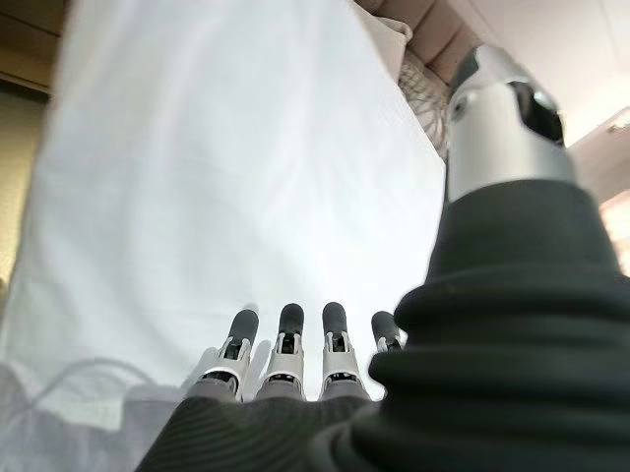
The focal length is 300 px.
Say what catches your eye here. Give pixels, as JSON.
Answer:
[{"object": "duvet", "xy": [236, 177]}]

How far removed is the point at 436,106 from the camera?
1365 millimetres

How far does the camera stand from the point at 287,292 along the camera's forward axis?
35.5 centimetres

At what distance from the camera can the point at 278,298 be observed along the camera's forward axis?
0.346m
